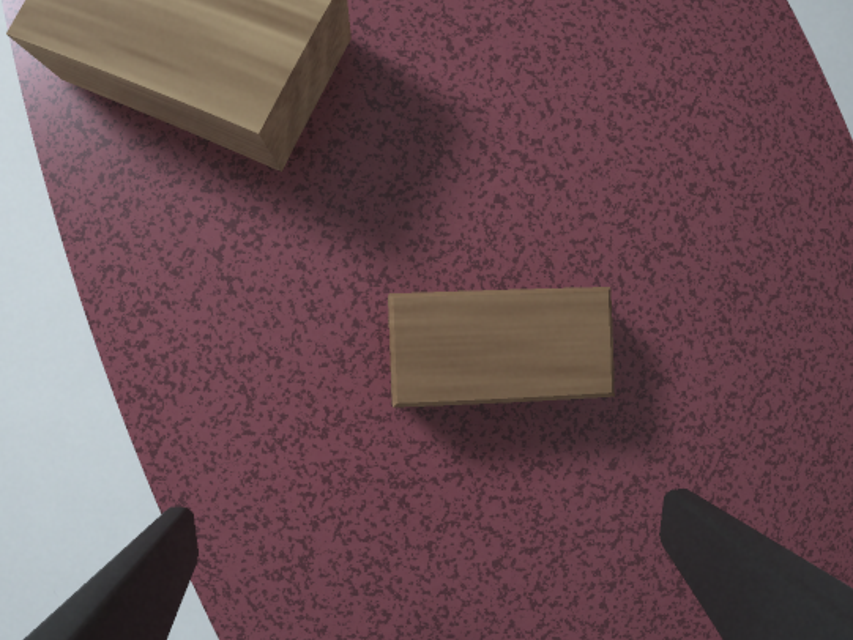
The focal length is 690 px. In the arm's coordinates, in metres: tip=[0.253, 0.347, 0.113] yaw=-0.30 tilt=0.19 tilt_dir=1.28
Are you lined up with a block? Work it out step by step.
Block: at (500, 346)
Where the gripper would land: (419, 476)
Gap right in the picture ~ 0.020 m
Gap up in the picture ~ 0.039 m
Picture right, in the arm's axes = (cos(yaw), sin(yaw)) = (cos(-0.30), sin(-0.30)) = (0.955, -0.296)
Picture up, in the arm's axes = (-sin(yaw), cos(yaw)) = (0.296, 0.955)
Move = gap right * picture right + gap up * picture up = 0.020 * (0.955, -0.296) + 0.039 * (0.296, 0.955) = (0.031, 0.031) m
Target = tip + move = (0.253, 0.347) + (0.031, 0.031) = (0.284, 0.378) m
Distance to move = sqrt(0.031**2 + 0.031**2) = 0.044 m
Lined up (within 0.02 m)? 0.044 >= 0.02, so no
